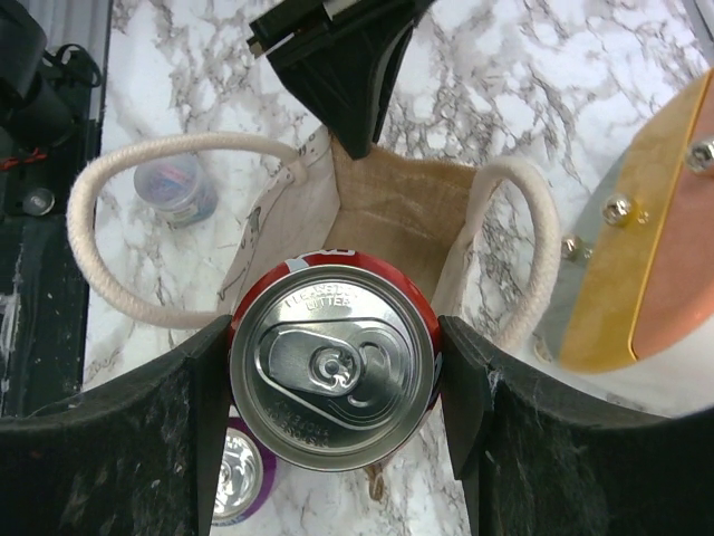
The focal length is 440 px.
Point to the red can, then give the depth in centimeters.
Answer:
(333, 374), 11.3 centimeters

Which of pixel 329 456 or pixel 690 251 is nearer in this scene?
pixel 329 456

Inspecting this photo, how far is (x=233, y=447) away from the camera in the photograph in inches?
10.76

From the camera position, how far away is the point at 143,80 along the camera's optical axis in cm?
49.1

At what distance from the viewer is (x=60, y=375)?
392 millimetres

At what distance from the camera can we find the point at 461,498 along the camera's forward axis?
0.370 metres

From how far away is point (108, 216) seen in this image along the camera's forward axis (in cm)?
44.0

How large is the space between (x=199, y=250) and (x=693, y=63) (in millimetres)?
608

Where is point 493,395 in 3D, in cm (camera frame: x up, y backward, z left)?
(-2.6, -8.9, -2.7)

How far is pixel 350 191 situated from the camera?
383mm

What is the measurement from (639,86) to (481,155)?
0.718 ft

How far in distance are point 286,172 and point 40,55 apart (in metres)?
0.279

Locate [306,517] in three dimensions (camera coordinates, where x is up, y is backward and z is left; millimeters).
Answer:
(-206, -363, 44)

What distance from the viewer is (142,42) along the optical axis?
1.662 feet

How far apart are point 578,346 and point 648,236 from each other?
8.3cm

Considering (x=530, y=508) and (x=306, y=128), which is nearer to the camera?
(x=530, y=508)

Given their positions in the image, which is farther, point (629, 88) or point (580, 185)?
point (629, 88)

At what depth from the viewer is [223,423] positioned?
12.4 cm
